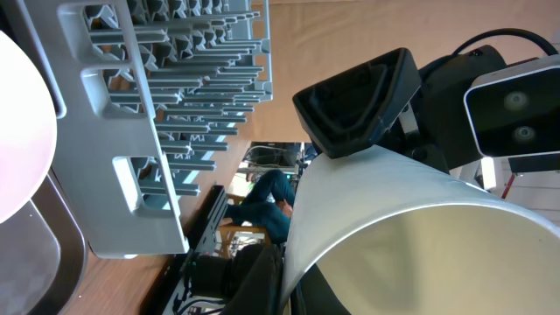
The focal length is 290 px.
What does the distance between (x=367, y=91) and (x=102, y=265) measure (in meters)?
0.322

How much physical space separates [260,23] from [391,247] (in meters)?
0.726

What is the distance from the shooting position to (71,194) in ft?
0.825

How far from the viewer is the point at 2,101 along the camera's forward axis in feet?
0.570

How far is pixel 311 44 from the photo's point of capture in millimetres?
771

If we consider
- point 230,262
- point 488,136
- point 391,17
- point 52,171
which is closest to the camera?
point 488,136

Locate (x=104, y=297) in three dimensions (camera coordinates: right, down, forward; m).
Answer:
(-0.193, 0.151, 0.305)

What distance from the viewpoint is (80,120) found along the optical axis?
217 mm

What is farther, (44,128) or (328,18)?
(328,18)

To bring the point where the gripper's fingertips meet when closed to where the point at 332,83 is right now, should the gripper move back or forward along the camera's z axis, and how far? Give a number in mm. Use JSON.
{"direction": "forward", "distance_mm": 44}

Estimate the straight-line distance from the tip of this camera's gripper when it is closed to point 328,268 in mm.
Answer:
40

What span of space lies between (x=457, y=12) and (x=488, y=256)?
2.758ft

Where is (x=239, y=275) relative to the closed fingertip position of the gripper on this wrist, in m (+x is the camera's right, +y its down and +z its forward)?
(-0.061, 0.136, 0.316)

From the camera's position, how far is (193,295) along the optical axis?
0.442m

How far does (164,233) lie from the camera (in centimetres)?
26.7

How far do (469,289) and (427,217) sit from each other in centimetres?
2.8

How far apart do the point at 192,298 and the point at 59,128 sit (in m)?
0.334

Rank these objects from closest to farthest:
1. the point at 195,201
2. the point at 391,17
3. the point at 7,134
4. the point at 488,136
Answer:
the point at 488,136, the point at 7,134, the point at 195,201, the point at 391,17

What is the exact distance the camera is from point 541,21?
72.4cm

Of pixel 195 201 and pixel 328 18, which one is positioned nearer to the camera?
pixel 195 201

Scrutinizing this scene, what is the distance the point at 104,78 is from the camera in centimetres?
22.0

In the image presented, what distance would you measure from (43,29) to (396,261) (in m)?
0.255

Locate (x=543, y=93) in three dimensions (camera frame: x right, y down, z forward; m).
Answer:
(0.126, -0.031, 0.135)

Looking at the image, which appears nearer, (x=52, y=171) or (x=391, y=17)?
(x=52, y=171)

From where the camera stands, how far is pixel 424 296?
0.377ft

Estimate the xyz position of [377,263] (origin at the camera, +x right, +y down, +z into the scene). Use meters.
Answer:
(0.044, 0.049, 0.130)

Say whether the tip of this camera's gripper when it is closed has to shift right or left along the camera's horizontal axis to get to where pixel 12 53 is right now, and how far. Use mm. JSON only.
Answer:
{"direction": "left", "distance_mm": 154}
